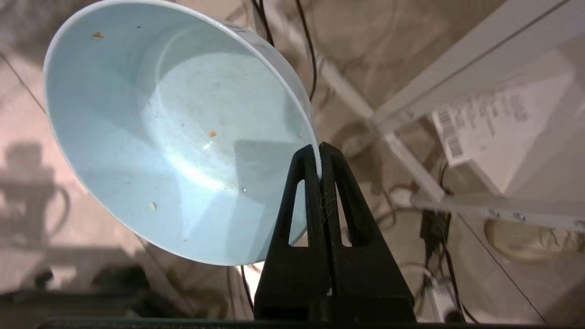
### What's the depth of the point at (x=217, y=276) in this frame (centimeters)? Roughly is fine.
65

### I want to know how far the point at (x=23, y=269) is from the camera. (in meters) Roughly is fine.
0.64

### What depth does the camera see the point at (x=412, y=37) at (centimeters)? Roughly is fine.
71

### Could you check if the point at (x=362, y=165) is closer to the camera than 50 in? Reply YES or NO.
YES

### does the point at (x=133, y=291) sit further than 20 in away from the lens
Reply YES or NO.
YES

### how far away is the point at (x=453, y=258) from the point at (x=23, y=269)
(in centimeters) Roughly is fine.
98

